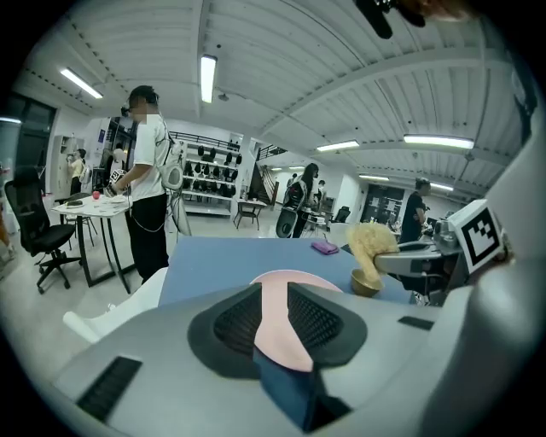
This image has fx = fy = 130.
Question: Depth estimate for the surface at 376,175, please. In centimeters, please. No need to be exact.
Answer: 381 centimeters.

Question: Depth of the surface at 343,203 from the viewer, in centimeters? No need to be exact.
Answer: 457 centimeters.

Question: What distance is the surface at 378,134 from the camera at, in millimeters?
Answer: 2048 millimeters.

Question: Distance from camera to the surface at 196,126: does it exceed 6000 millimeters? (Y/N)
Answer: N.

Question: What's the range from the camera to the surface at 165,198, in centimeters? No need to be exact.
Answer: 76 centimeters.

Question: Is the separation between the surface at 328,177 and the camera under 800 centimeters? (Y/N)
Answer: Y.

